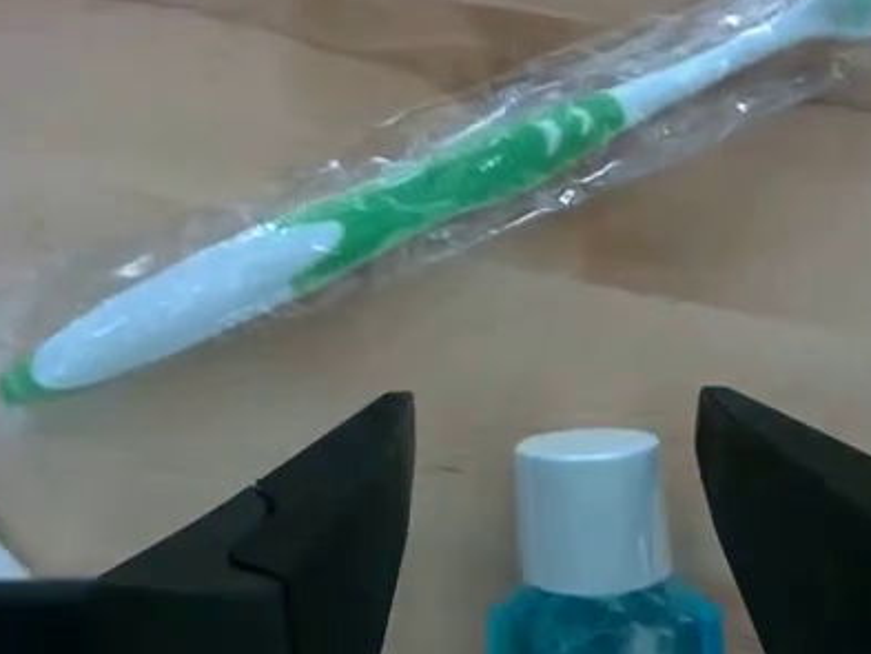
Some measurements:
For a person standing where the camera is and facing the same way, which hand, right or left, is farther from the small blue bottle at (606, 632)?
Left.
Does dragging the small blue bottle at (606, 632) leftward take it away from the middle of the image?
No.
